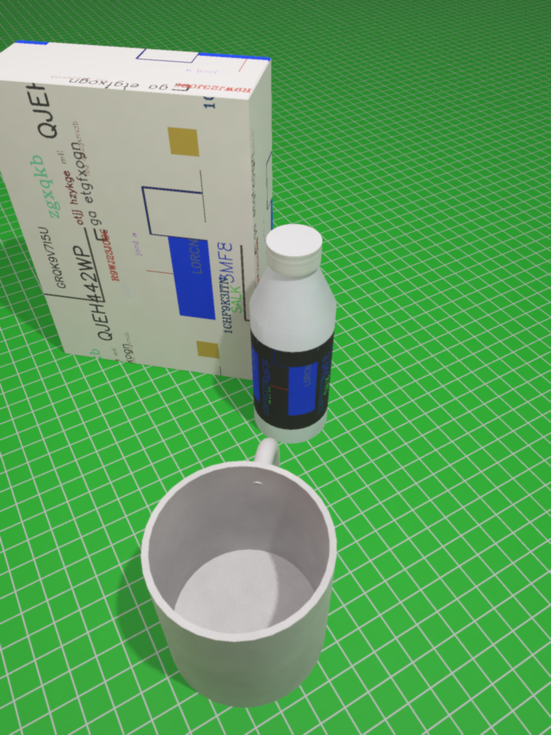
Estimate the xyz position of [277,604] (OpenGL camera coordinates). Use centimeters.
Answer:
(0.1, -13.0, -33.4)

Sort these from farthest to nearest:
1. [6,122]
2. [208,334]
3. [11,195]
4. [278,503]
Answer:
[208,334]
[11,195]
[6,122]
[278,503]

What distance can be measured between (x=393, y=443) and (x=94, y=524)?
0.20 m

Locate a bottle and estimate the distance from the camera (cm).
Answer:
[292, 336], 34.3 cm

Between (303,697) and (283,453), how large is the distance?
0.15 meters

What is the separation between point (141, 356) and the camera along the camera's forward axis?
0.46 m

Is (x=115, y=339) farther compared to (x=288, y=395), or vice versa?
(x=115, y=339)

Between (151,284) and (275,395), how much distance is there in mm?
112

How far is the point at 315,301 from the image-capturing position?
33.8 cm

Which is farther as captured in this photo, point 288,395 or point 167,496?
point 288,395

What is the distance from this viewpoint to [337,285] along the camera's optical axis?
53.3 cm

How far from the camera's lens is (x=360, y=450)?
41.0 cm

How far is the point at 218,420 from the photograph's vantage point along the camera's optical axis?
16.89 inches

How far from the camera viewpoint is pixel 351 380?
455 millimetres

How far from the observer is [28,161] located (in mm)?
356

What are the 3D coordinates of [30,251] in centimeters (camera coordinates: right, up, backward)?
(-16.3, 7.7, -40.6)

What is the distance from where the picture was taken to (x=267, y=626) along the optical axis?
0.33 metres

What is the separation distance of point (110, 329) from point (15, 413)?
0.290 ft
